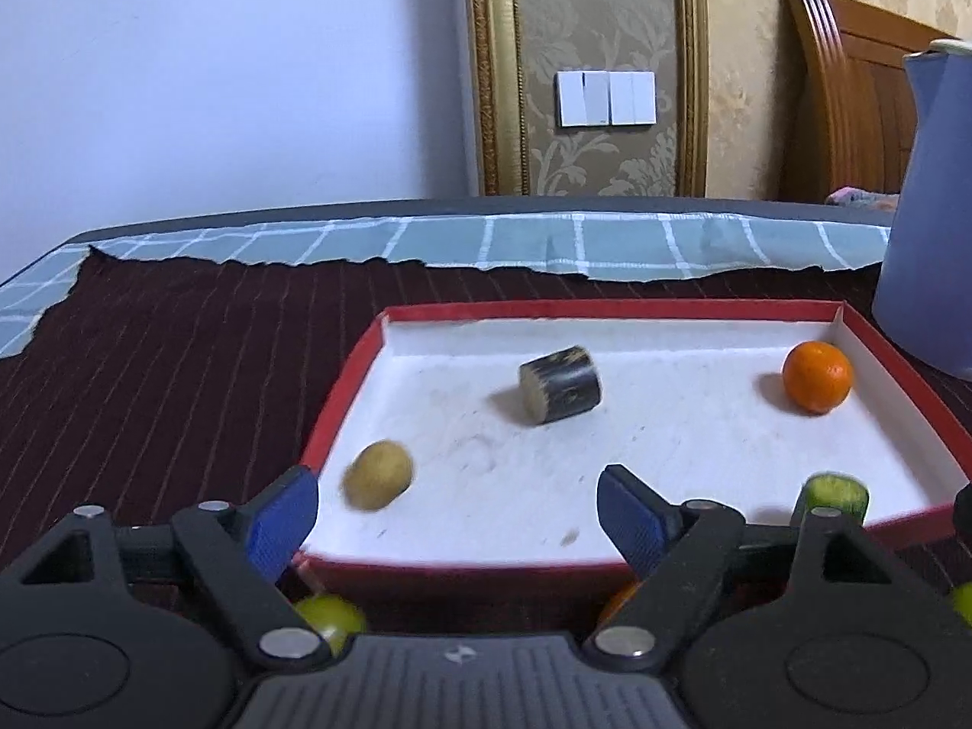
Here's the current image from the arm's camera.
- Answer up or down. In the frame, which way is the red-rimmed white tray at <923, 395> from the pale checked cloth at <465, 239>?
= down
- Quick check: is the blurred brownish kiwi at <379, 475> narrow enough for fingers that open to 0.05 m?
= Yes.
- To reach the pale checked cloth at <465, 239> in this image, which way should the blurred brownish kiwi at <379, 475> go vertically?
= up
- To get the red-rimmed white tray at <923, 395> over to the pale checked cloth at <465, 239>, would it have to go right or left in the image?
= left
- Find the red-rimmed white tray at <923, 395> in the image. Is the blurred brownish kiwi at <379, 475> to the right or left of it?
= left
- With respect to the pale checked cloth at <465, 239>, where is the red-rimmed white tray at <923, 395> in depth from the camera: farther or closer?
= closer
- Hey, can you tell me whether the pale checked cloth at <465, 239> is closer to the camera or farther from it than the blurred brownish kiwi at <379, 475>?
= farther
